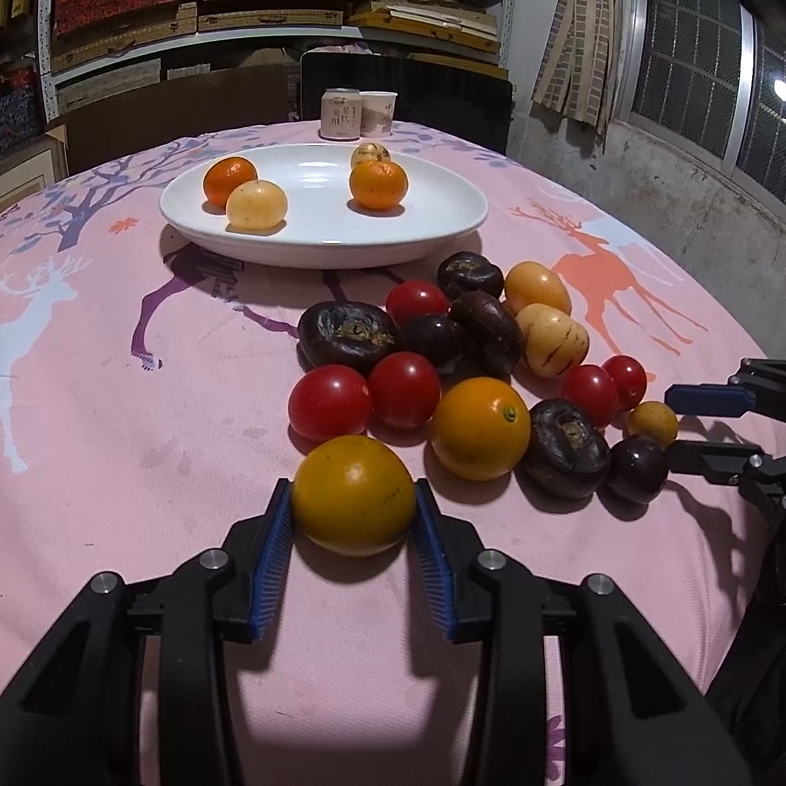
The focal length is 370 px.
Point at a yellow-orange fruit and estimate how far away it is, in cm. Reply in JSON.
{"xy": [354, 494], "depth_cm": 9.7}
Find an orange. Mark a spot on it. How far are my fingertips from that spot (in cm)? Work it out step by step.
Where the fingertips would meet: pixel (350, 495), depth ≈ 13.1 cm
Orange: pixel (479, 426), depth ≈ 11.5 cm
Ahead = object depth − fingertip depth = 11.5 − 13.1 = -1.6 cm
Right of the fingertips ≈ 4.2 cm
Down from the fingertips ≈ -2.6 cm
Total distance = √(ahead² + right² + down²) = √((-1.6)² + 4.2² + (-2.6)²) = 5.2 cm
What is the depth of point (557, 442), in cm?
12.5
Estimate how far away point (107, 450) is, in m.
0.131
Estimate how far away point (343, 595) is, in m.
0.107
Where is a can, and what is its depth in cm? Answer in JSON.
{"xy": [340, 114], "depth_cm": 45.6}
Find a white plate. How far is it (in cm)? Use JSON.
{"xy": [416, 225], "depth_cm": 26.5}
